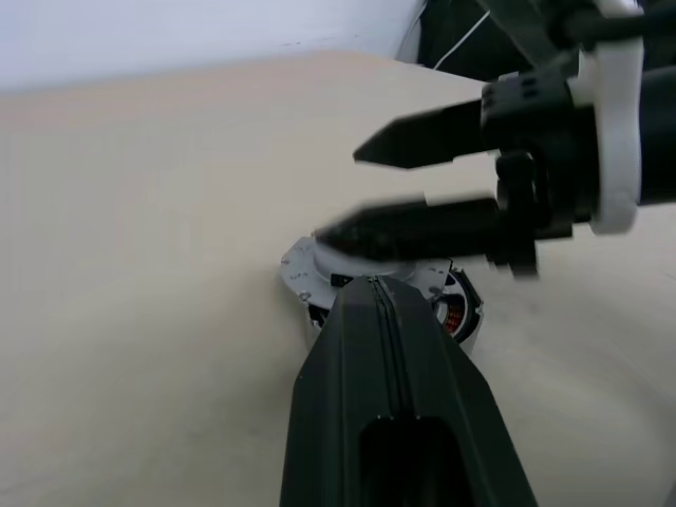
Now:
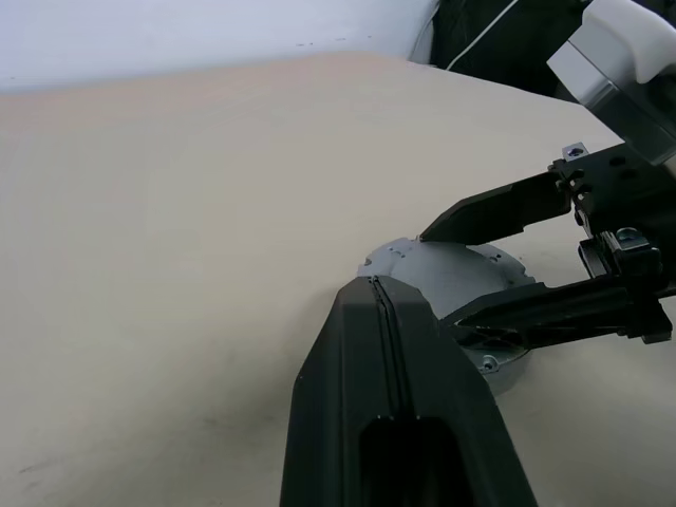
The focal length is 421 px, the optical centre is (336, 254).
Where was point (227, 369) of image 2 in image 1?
[197, 350]
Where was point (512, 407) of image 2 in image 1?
hidden
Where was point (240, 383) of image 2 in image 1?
[208, 363]
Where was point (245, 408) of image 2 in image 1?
[212, 384]
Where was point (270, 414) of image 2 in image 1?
[234, 389]
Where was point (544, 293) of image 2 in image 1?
moved
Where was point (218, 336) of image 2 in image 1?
[191, 321]
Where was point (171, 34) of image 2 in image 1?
[160, 35]
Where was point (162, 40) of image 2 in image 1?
[151, 41]
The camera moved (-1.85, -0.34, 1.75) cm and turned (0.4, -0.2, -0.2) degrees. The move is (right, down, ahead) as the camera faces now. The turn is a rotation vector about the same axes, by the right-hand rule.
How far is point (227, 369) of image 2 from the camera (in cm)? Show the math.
Match in image 1: (197, 350)
Lens distortion: small
With the camera's turn undone = (197, 350) rotated by (-0.4, 0.2, 0.2) degrees = (198, 353)
Shift in x = 198 - 227 = -29 px
Pixels from centre = 198 - 336 = -138 px
Depth = (focal length * move right - pixels from centre * move ahead) / shift = (421 * (-1.85) - (-138) * 1.75) / (-29) = (-778.85 - (-241.5)) / (-29) = -537.35 / (-29) = 18.5 cm
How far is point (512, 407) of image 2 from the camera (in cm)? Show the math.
Match in image 1: hidden, so can't triangulate
Depth by eye ~ 17.7 cm
